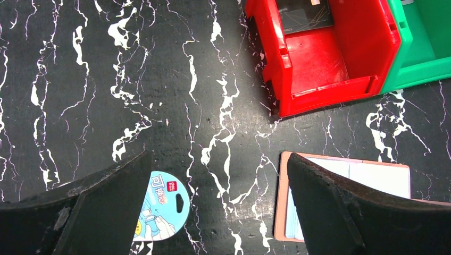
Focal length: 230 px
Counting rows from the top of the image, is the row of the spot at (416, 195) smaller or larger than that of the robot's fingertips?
Larger.

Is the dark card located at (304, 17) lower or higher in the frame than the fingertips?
Higher.

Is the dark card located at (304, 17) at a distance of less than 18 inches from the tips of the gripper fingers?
Yes.

